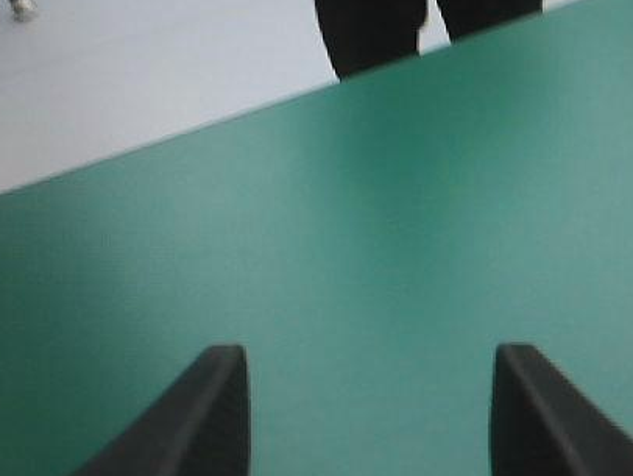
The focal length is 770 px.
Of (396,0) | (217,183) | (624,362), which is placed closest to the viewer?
(624,362)

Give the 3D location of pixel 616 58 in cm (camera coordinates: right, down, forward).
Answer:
(30.1, -18.0, 75.2)

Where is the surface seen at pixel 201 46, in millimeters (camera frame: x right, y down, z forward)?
(-364, -612, 2458)

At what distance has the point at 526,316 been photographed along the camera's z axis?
21.39 inches

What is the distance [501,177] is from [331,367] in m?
0.23

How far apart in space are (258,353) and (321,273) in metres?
0.08

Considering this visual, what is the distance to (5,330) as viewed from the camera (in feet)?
1.94

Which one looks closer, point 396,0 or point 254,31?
point 396,0

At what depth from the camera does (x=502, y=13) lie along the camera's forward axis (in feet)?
3.77

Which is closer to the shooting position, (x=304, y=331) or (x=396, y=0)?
(x=304, y=331)

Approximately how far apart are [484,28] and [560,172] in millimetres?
598

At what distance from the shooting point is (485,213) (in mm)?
621

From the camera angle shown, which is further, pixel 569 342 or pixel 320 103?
pixel 320 103

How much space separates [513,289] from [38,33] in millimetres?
2413

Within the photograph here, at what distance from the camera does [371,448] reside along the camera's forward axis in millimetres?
488

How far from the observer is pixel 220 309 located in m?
0.58

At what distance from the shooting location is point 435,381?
1.688 feet

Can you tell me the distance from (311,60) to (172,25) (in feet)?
1.74

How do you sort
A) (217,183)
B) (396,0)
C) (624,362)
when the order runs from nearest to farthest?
(624,362)
(217,183)
(396,0)

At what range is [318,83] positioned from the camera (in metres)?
2.27

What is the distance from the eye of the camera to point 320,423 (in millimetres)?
505

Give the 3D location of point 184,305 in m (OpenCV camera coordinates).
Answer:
(-0.098, 0.050, 0.589)

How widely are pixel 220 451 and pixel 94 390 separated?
0.47 m
